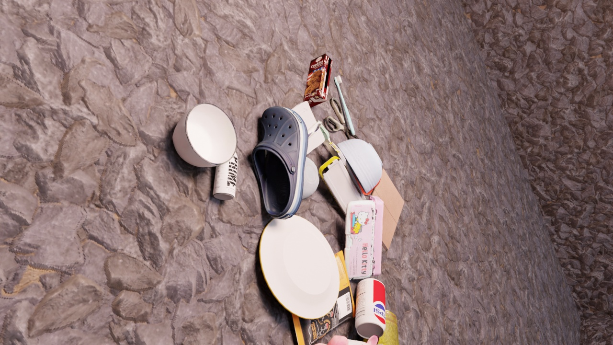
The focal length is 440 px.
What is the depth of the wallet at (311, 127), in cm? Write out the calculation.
Edges: (301, 102), (317, 147)
Actual span ≈ 11.7 cm
Apparent span = √((317 - 301)² + (147 - 102)²) = 48 px
Distance from the camera = focal length · actual span / apparent span = 440 · 11.7 / 48 = 107.2 cm
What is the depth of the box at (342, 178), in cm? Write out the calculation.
Edges: (324, 142), (360, 200)
Actual span ≈ 17.4 cm
Apparent span = √((360 - 324)² + (200 - 142)²) = 68 px
Distance from the camera = focal length · actual span / apparent span = 440 · 17.4 / 68 = 112.6 cm
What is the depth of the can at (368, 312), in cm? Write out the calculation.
Edges: (369, 277), (369, 338)
Actual span ≈ 14.4 cm
Apparent span = 338 - 277 = 61 px
Distance from the camera = focal length · actual span / apparent span = 440 · 14.4 / 61 = 103.9 cm
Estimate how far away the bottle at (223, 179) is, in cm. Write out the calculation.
Edges: (234, 152), (230, 199)
Actual span ≈ 9.1 cm
Apparent span = √((234 - 230)² + (199 - 152)²) = 47 px
Distance from the camera = focal length · actual span / apparent span = 440 · 9.1 / 47 = 85.2 cm
